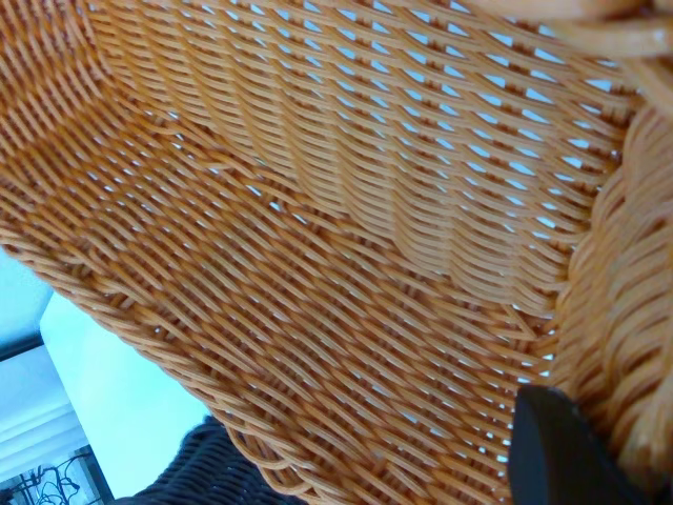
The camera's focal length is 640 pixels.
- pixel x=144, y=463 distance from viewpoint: 81.3 centimeters
